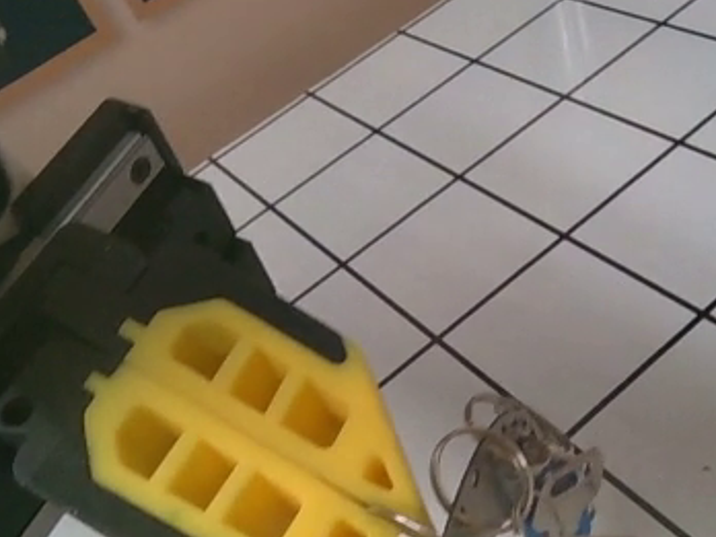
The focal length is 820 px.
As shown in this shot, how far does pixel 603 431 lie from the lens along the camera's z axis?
37.6cm

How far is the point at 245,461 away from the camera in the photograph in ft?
0.452

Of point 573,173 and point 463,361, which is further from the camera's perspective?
point 573,173

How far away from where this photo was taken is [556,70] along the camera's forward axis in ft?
1.966

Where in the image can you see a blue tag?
[560,482]

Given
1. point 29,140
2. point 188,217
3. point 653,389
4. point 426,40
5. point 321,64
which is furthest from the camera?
point 321,64

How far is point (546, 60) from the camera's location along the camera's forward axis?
0.612 m

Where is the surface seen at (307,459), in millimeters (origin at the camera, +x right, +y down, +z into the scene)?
(-9, 33, 139)

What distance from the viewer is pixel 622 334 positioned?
41.2 centimetres

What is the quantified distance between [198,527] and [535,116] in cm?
48.6

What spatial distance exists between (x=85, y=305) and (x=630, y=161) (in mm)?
424

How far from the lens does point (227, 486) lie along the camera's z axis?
13.6cm

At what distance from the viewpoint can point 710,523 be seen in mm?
327

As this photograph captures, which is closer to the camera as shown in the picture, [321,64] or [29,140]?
[29,140]

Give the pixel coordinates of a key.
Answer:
(480, 500)

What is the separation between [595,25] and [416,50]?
147mm

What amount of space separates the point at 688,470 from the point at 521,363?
4.05 inches

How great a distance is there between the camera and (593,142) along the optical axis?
1.734 ft

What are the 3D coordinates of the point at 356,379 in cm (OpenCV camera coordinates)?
(0.0, 2.0, 14.6)
